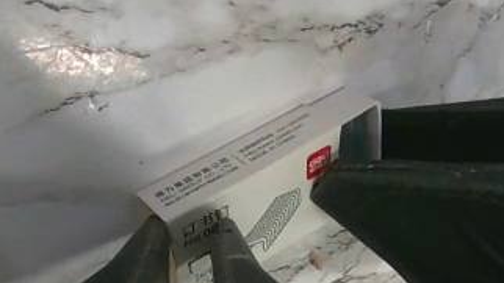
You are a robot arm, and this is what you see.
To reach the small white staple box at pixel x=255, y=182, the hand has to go right.
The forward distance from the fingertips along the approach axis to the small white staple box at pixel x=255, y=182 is 1.1 cm.
